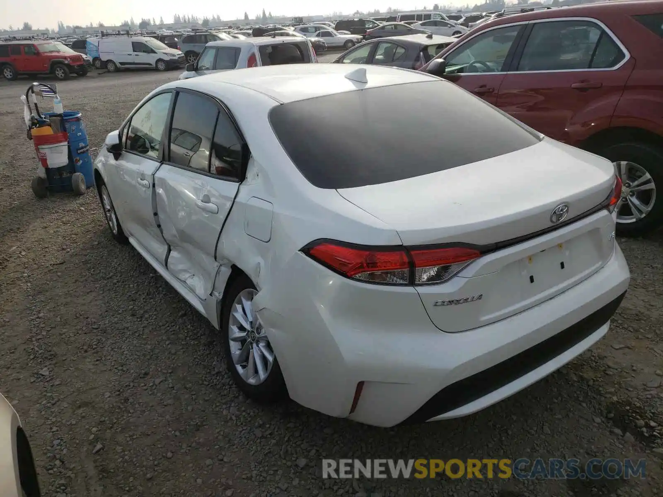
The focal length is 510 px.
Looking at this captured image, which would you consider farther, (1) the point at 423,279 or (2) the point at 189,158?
(2) the point at 189,158

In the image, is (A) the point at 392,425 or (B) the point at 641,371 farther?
(B) the point at 641,371

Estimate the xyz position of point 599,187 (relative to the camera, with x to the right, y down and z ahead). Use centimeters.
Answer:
(118, -27, 225)

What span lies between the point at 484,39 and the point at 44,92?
5.65m

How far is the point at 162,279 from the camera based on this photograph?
4242 mm

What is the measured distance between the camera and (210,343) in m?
3.34

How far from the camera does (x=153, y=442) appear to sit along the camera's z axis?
257 cm

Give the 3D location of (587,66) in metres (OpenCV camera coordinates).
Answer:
(2.18, -1.55, 4.35)

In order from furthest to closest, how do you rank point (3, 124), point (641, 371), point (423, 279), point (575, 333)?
point (3, 124), point (641, 371), point (575, 333), point (423, 279)

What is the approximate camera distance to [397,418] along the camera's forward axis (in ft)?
6.54

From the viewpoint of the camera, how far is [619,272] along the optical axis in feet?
7.95

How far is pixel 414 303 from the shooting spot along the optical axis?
1.87m

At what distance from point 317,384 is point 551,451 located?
3.85 ft

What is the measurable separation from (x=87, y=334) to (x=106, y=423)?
1010 millimetres

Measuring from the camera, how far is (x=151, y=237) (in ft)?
12.5

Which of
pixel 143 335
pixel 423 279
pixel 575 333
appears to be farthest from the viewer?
pixel 143 335

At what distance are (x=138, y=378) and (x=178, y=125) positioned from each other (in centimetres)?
159

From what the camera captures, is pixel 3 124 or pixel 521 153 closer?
pixel 521 153

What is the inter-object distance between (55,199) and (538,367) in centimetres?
639

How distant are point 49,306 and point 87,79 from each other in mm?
23126

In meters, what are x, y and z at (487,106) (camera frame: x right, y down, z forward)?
(0.94, -0.85, 3.06)

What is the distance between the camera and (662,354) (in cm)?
294

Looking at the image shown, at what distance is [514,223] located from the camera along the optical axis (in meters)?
1.93
